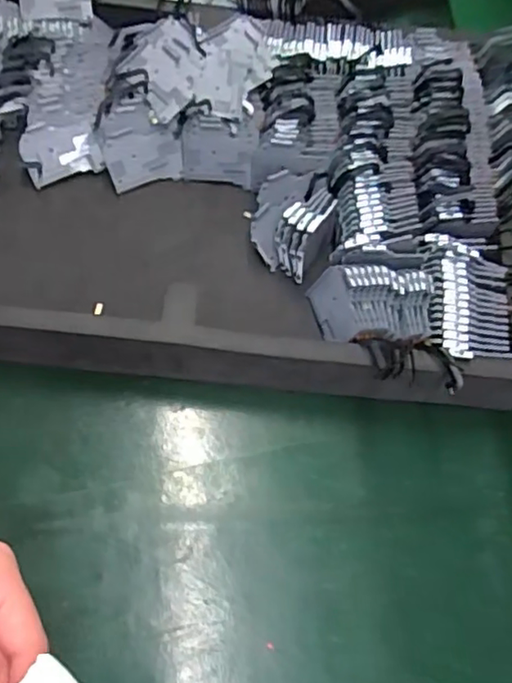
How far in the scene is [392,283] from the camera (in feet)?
1.219

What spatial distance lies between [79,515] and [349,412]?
0.575 feet

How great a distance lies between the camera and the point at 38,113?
1.365 ft

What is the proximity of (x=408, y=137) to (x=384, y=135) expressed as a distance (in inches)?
0.93

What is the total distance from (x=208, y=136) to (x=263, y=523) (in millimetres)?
257

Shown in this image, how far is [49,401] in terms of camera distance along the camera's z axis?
0.354 meters

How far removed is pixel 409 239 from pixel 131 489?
22.5cm

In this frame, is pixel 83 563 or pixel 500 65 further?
pixel 500 65

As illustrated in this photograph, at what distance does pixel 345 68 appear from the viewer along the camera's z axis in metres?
0.467

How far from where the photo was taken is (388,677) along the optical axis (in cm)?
29.0

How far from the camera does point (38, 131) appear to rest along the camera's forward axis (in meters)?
0.411

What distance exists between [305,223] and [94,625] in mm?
263

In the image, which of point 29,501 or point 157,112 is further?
point 157,112

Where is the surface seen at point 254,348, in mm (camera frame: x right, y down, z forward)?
(-2, 7, 342)

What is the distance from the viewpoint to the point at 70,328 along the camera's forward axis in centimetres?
33.4

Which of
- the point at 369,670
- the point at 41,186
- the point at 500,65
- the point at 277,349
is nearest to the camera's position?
the point at 369,670

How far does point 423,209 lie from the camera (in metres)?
0.405

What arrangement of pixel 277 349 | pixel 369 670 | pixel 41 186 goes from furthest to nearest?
pixel 41 186
pixel 277 349
pixel 369 670

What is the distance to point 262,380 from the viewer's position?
0.368 metres

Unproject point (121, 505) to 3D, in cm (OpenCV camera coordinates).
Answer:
(-7.7, 9.4, 32.1)

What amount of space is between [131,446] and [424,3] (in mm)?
487

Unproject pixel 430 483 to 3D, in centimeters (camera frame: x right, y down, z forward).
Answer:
(10.5, 8.9, 35.9)

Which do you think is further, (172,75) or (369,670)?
(172,75)
